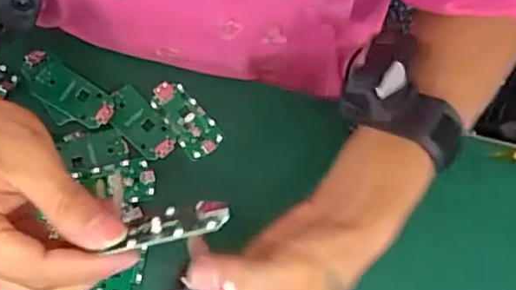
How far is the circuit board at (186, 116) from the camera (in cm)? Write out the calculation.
Edge pixels: (161, 82), (209, 154)
Actual size ≈ 6.6 cm
Apparent size = √((209 - 161)² + (154 - 82)²) = 87 px
Focal length ≈ 570 px
Depth = focal length · actual size / apparent size = 570 · 6.6 / 87 = 43.2 cm
